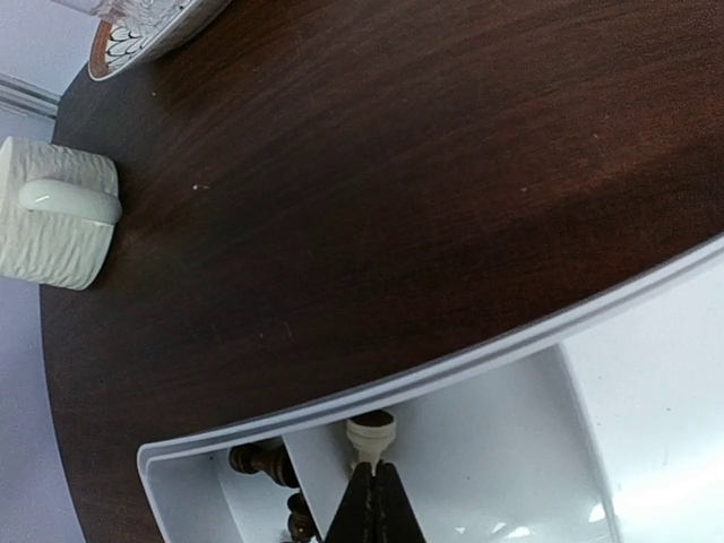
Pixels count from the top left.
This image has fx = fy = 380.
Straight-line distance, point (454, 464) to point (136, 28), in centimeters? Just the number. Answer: 33.5
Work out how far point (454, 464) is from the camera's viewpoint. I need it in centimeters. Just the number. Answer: 11.4
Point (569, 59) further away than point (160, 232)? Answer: no
